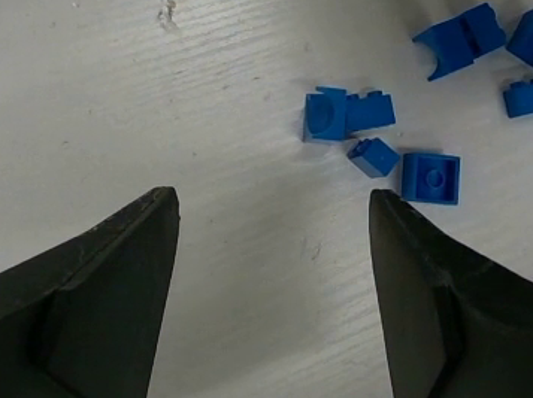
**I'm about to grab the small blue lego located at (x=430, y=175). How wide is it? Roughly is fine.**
2 centimeters

